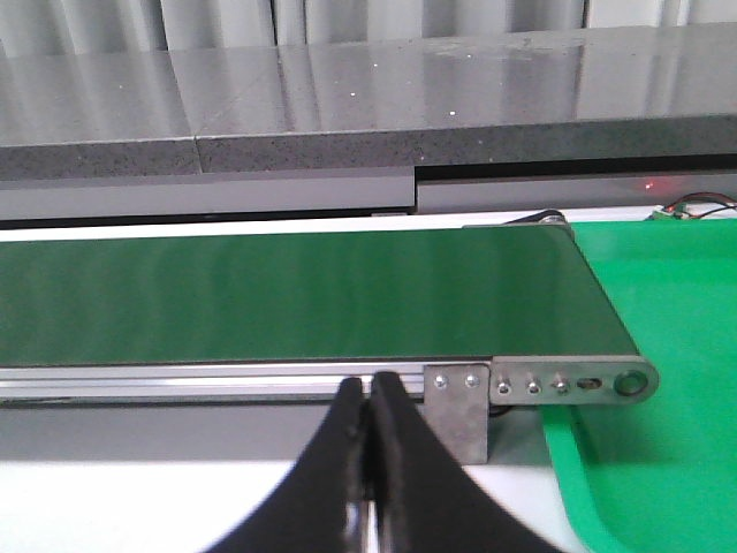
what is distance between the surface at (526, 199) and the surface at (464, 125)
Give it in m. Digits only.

0.111

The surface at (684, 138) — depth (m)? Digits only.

0.547

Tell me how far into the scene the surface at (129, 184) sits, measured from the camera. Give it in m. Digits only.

0.605

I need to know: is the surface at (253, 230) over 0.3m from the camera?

yes

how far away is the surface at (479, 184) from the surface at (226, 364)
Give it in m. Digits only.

0.382

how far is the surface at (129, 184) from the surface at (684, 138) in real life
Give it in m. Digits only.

0.559

